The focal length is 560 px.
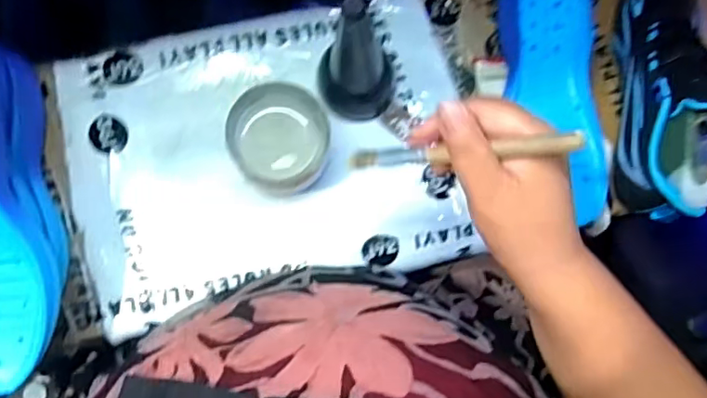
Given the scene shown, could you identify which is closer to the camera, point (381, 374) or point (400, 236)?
point (381, 374)

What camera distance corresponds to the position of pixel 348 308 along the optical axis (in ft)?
1.175

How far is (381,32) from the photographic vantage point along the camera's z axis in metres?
0.539

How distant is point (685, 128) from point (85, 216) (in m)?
0.504

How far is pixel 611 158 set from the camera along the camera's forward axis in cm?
52.4

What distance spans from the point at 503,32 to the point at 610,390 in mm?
340

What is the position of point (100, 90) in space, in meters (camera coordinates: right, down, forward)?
(-0.215, -0.090, 0.510)

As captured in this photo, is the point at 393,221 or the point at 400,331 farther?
the point at 393,221

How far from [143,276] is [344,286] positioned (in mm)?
197

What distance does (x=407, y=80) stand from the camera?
532mm

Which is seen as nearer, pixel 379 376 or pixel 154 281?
pixel 379 376

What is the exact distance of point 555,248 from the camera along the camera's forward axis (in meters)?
0.320

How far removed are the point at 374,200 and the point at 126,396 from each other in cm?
26.0

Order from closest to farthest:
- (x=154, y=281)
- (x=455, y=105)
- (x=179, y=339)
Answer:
(x=455, y=105) → (x=179, y=339) → (x=154, y=281)

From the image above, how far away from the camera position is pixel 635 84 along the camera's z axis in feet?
1.660

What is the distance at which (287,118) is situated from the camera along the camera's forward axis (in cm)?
47.6

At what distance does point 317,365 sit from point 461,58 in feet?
1.117

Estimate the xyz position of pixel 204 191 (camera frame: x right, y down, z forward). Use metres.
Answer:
(-0.129, -0.004, 0.504)

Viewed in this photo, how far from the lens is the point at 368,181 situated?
0.506 meters

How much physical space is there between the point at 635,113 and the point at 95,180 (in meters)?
0.474

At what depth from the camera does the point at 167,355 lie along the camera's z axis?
1.124ft

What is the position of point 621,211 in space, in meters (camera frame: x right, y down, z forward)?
(0.261, 0.014, 0.540)

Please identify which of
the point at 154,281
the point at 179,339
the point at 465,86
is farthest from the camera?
the point at 465,86
